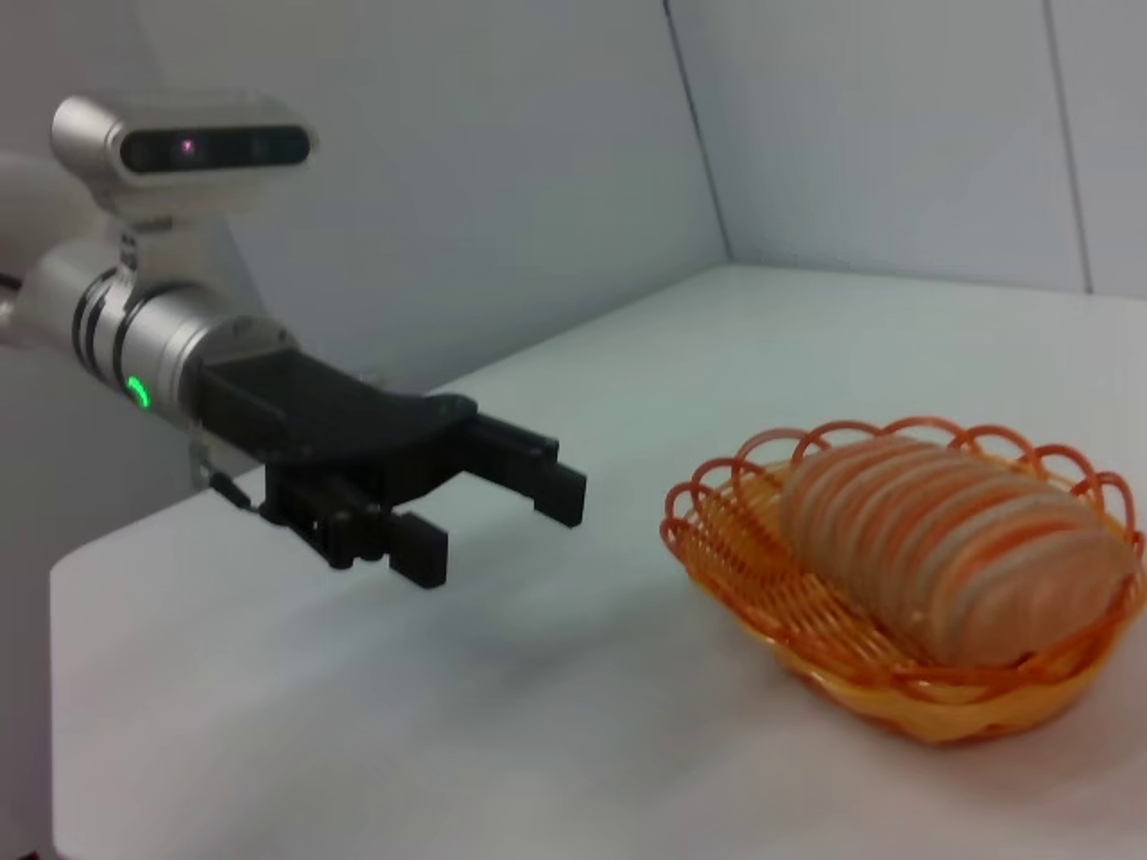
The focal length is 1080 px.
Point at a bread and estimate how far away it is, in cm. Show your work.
Location: (977, 563)
Edges: (893, 633), (999, 466)
Span in pixels = √((999 - 893)² + (633 - 466)²) = 198 px
Physical span ≈ 6.1 cm
Distance from the camera = focal length · physical span / span in pixels = 1080 · 6.1 / 198 = 33.3 cm
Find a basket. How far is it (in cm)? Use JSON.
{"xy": [726, 538], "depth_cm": 42.9}
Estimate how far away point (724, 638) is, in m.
0.414
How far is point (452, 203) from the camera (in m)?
0.842
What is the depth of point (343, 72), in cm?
78.8
